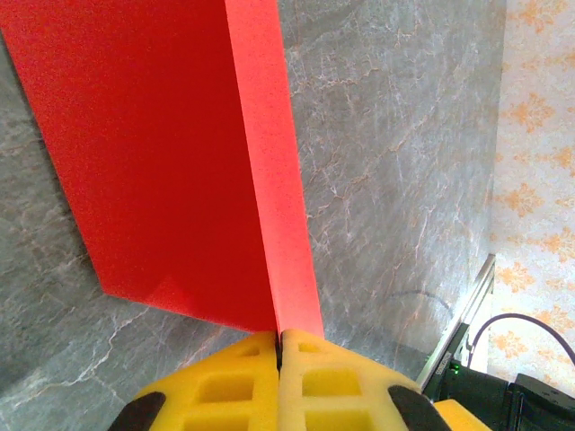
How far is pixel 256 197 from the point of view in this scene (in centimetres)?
7.1

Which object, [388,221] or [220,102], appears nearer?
[220,102]

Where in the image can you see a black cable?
(509, 315)

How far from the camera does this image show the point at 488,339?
677mm

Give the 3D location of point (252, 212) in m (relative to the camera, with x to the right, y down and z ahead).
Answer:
(-0.006, -0.001, 0.072)

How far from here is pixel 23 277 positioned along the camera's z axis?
0.275 feet

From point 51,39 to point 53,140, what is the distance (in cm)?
2.2

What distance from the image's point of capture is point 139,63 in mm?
69

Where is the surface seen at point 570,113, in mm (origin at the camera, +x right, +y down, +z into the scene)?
(423, -151, 515)

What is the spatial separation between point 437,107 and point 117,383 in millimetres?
303

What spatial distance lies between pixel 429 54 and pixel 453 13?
0.231 feet

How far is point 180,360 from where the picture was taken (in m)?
0.12

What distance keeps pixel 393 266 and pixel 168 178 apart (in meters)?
0.22

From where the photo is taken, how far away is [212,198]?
75 mm

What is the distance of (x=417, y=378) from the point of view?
0.35 m

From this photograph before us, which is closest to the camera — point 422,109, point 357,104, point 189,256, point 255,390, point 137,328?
point 255,390

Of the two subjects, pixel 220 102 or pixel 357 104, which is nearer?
pixel 220 102

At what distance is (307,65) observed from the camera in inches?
6.23
